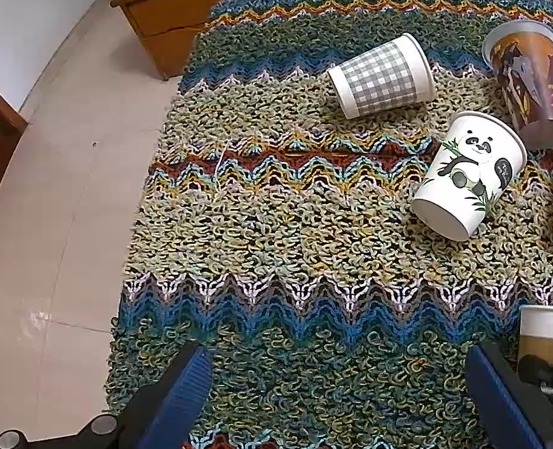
Where along the depth axis is the grey checked cup near 382,76, counting from the camera in cm?
=> roughly 30.0 cm
Along the viewing direction, how far away is the panda cup near 467,176 in cm?
=> roughly 23.6 cm
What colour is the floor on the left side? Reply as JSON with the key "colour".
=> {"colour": "beige"}
Is it the case that the surface at 153,126 is closer to the camera than the surface at 429,142? Yes or no?
=> no
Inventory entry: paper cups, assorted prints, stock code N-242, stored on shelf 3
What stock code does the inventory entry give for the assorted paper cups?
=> The stock code given is N-242.
In this image, which is closer: the multicoloured knitted cloth near 304,267 or the surface at 139,159?
=> the multicoloured knitted cloth near 304,267
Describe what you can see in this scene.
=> Several cups with different designs are on a looped, multicoloured textile with zigzag bands. Pale floor shows on the left, and parts of the gripper are visible along the bottom edge.
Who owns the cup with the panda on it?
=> The photo can't show who owns that cup.
